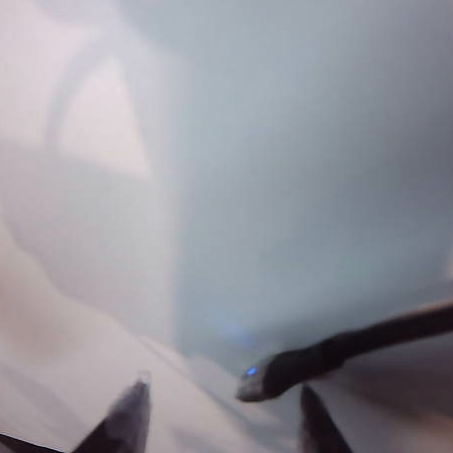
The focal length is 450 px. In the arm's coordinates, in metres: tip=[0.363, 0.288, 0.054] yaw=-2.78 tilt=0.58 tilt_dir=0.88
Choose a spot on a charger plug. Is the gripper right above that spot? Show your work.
Charger plug: pixel (273, 372)
Going straight down, the gripper lands at: (268, 318)
Offset right in the picture ≈ 0.005 m
Offset up in the picture ≈ -0.008 m
Picture right, in the arm's axes = (cos(yaw), sin(yaw)) = (cos(-2.78), sin(-2.78)) = (-0.935, -0.354)
Picture up, in the arm's axes = (-sin(yaw), cos(yaw)) = (0.354, -0.935)
Move = offset right × picture right + offset up × picture up = 0.005 × (-0.935, -0.354) + (-0.008) × (0.354, -0.935) = (-0.008, 0.006) m
New position = tip + move = (0.363, 0.288) + (-0.008, 0.006) = (0.355, 0.294) m
Length of the move = √((-0.008)² + 0.006²) = 0.010 m
Lined up (within 0.02 m)? 0.010 < 0.02, so yes
